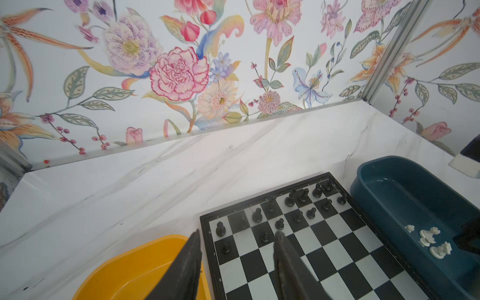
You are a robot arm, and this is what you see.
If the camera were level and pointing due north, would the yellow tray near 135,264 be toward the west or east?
west
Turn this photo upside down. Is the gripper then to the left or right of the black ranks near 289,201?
right
